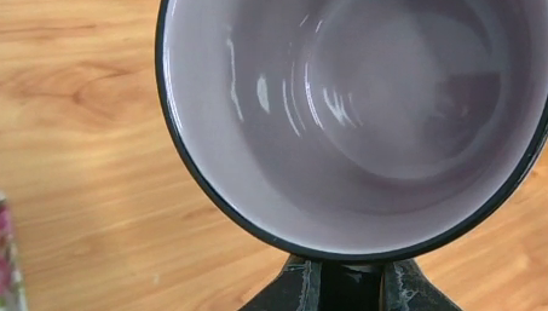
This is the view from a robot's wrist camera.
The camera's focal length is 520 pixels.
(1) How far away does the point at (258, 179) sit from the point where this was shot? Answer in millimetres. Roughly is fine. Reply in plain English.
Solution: In camera coordinates, the point at (258, 179) has a depth of 129 millimeters.
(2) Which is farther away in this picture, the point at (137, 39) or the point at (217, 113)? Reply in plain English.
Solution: Comparing the point at (217, 113) and the point at (137, 39), the more distant object is the point at (137, 39).
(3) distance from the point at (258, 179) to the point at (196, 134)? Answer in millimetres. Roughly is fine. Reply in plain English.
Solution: The estimated distance from the point at (196, 134) to the point at (258, 179) is 18 millimeters.
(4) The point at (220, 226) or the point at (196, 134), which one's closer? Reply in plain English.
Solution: Of the two, the point at (196, 134) and the point at (220, 226), the one nearest the camera is the point at (196, 134).
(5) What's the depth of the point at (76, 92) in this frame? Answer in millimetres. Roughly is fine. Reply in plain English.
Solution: Along the camera's viewing axis, the point at (76, 92) is 395 millimeters out.
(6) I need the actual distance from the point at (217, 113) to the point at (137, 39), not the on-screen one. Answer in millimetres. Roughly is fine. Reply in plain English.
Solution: The point at (217, 113) and the point at (137, 39) sit about 327 millimeters from each other.
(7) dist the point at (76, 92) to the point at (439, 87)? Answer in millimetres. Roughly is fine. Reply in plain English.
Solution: The estimated distance from the point at (439, 87) to the point at (76, 92) is 314 millimeters.
